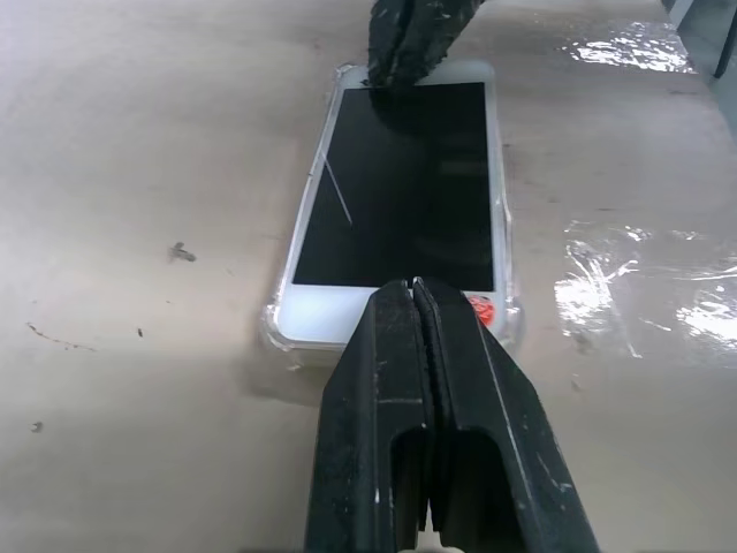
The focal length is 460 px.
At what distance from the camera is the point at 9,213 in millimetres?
139

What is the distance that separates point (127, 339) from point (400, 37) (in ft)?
0.407

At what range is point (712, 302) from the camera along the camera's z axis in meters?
0.120

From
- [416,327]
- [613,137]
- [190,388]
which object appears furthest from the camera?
[613,137]

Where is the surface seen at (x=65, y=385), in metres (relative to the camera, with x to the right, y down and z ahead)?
(-0.073, 0.026, 0.107)

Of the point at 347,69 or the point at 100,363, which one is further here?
the point at 347,69

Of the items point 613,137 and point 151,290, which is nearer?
point 151,290

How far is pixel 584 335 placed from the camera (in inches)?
4.47

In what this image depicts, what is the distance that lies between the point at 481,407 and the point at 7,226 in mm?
150

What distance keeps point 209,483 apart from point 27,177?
0.406 ft

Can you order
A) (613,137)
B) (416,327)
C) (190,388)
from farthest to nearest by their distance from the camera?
1. (613,137)
2. (190,388)
3. (416,327)

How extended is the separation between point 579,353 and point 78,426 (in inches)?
4.68

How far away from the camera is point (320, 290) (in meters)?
0.113

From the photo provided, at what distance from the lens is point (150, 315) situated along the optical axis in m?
0.118

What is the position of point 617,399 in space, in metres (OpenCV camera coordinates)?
(0.057, 0.028, 0.104)

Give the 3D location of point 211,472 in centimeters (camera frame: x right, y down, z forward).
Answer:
(-3.3, 4.1, 9.6)

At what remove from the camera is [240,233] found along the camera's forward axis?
0.134 m

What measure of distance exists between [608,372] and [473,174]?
0.067 meters

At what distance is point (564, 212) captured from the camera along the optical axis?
5.43 inches

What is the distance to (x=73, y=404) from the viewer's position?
105 millimetres

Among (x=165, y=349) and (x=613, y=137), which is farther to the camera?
(x=613, y=137)

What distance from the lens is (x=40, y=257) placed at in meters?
0.129

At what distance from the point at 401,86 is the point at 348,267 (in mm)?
81
